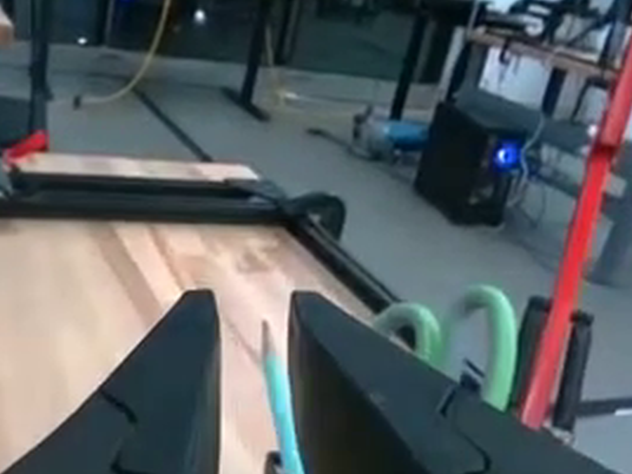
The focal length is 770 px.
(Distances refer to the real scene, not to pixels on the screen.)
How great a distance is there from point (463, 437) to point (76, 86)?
449.3 cm

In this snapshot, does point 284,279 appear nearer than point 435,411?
No

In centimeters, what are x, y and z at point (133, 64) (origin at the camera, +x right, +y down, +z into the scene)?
(-114.8, -107.9, 467.9)

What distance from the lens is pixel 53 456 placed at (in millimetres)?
60

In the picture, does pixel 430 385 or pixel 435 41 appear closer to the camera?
pixel 430 385

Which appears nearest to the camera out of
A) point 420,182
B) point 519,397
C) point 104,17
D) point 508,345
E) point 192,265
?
point 508,345

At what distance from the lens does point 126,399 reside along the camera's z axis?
0.231 ft

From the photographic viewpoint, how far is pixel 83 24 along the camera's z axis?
4.423 metres

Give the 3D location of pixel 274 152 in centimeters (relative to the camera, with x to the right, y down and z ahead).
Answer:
(-22.8, -44.9, 406.2)

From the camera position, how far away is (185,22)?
15.361 feet

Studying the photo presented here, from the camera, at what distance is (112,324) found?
21.51 inches

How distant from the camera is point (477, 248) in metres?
3.427

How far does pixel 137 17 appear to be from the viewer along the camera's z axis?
4526mm

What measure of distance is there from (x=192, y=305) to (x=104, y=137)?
3635mm

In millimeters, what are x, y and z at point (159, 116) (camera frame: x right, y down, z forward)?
(-868, -662, 4147)

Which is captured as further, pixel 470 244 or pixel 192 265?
pixel 470 244

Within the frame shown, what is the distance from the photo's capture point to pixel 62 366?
0.482 metres

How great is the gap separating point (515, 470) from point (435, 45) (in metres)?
4.866

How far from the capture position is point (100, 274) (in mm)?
612

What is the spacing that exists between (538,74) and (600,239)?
0.930 metres

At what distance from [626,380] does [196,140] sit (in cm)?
225.7

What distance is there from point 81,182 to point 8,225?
108 millimetres

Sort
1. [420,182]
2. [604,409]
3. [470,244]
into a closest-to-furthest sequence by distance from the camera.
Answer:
[604,409] → [470,244] → [420,182]
